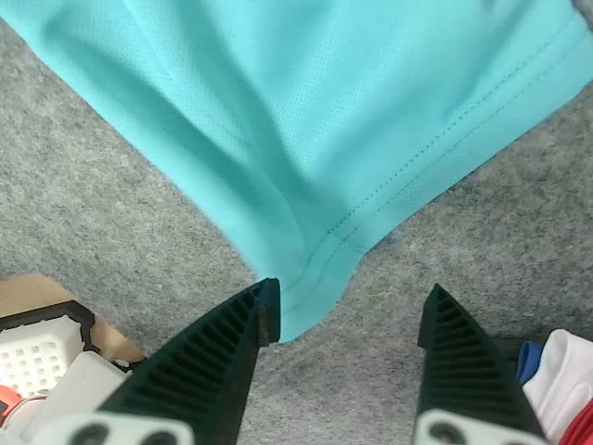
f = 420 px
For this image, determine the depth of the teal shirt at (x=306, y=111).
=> 15.8 cm.
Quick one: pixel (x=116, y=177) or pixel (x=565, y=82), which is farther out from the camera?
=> Pixel (x=116, y=177).
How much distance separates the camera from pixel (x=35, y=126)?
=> 17.3 cm.
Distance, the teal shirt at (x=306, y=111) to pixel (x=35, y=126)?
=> 11.3 cm.
